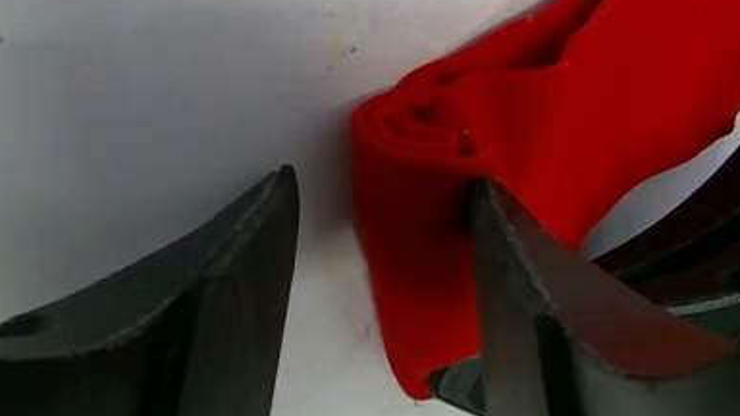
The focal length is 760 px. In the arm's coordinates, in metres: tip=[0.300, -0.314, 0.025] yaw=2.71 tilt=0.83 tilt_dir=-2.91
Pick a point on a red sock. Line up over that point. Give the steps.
Red sock: at (596, 91)
Spot straight below the gripper: (379, 189)
Gap right in the picture ~ 0.072 m
Gap up in the picture ~ 0.001 m
Picture right, in the arm's axes = (cos(yaw), sin(yaw)) = (cos(2.71), sin(2.71)) = (-0.908, 0.418)
Picture up, in the arm's axes = (-sin(yaw), cos(yaw)) = (-0.418, -0.908)
Move = gap right * picture right + gap up * picture up = 0.072 * (-0.908, 0.418) + 0.001 * (-0.418, -0.908) = (-0.066, 0.029) m
Target = tip + move = (0.300, -0.314) + (-0.066, 0.029) = (0.234, -0.285) m
Length of the move = sqrt((-0.066)**2 + 0.029**2) = 0.072 m
Lined up before moving (within 0.02 m)? 0.072 >= 0.02, so no
